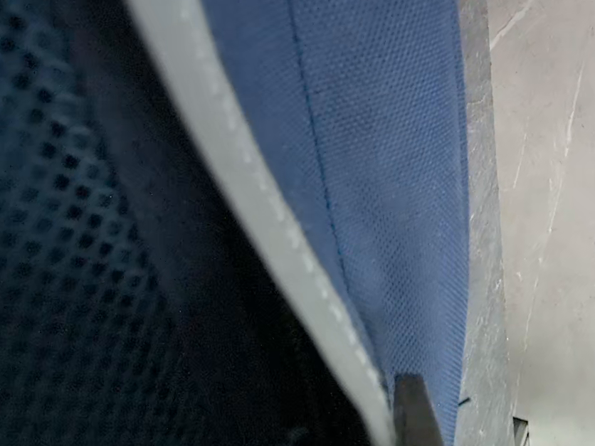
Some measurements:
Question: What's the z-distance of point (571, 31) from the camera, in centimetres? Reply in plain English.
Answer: Point (571, 31) lies at roughly 46.3 cm from the camera.

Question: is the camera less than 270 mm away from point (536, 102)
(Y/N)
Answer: N

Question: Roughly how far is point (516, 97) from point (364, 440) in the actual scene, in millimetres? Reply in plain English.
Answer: The Euclidean distance from point (516, 97) to point (364, 440) measures 534 mm.

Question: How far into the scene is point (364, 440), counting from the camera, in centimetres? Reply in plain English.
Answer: In this image, the depth of point (364, 440) is roughly 8.2 cm.

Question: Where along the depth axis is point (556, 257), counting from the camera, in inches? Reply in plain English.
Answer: Point (556, 257) appears at a camera distance of 21.8 in.

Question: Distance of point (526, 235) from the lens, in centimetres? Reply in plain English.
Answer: The range from the camera to point (526, 235) is 56.9 cm.

